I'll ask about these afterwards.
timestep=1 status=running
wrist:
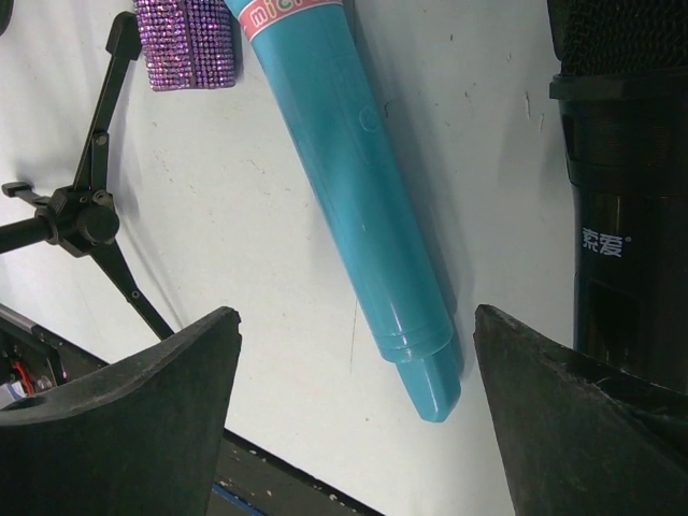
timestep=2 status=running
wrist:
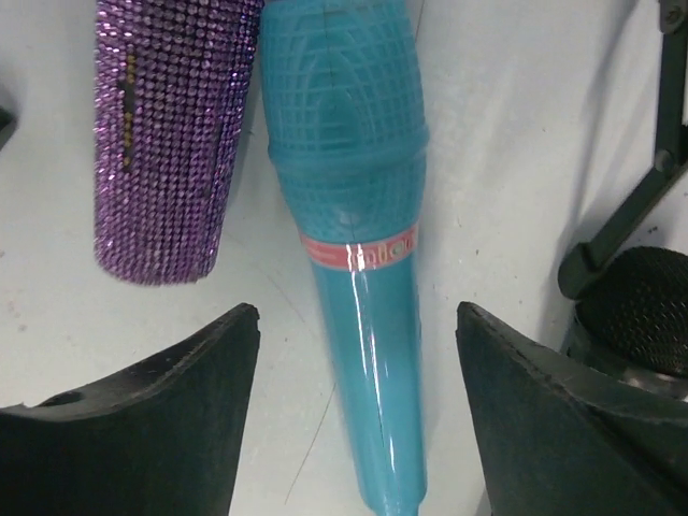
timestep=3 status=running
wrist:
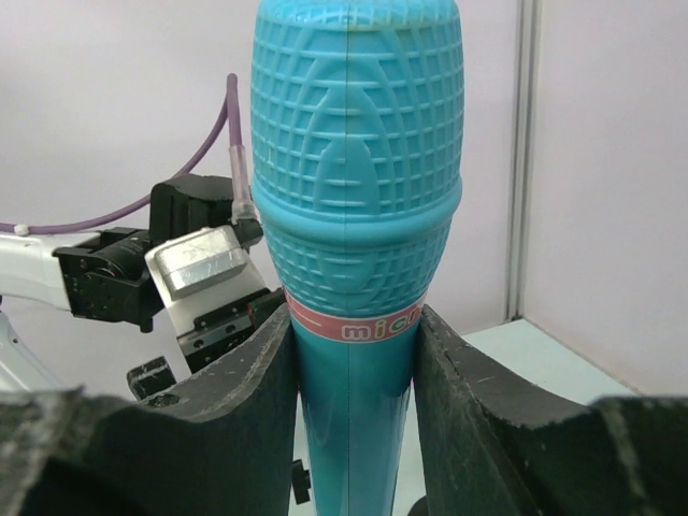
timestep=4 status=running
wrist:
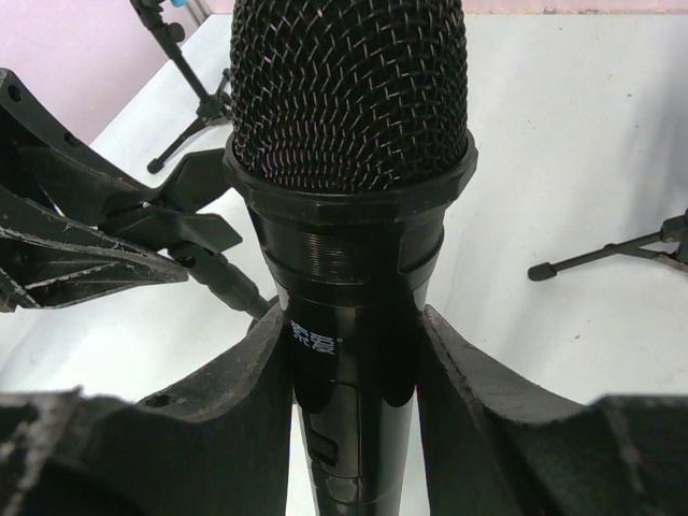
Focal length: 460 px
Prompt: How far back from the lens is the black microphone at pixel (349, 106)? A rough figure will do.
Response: Somewhere near 75 millimeters.

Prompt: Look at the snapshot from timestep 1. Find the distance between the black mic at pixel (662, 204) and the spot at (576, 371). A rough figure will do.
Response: Roughly 51 millimeters.

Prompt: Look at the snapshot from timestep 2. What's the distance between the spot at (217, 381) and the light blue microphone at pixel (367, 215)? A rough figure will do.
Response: It's about 56 millimeters.

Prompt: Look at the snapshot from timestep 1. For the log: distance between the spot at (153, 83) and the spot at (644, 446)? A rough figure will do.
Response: It comes to 210 millimeters.

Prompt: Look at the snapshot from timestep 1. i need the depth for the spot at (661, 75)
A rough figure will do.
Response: About 95 millimeters from the camera.

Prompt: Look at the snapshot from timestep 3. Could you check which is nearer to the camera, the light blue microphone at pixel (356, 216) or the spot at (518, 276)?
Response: The light blue microphone at pixel (356, 216), by the look of it.

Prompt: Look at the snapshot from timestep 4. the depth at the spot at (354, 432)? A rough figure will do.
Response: About 124 millimeters from the camera.

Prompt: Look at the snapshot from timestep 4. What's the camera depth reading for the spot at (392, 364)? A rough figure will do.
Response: Roughly 112 millimeters from the viewpoint.

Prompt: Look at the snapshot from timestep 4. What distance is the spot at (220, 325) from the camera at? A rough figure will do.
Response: I'd say 483 millimeters.

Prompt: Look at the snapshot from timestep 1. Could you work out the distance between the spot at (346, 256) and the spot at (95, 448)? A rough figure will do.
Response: About 120 millimeters, straight-line.

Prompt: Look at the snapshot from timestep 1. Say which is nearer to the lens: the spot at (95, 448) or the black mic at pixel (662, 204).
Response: The spot at (95, 448) is closest.

